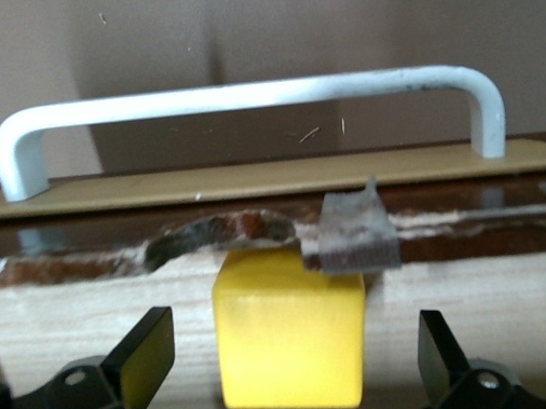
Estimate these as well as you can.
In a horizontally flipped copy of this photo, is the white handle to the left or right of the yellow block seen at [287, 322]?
right

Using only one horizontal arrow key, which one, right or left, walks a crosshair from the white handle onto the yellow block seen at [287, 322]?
right

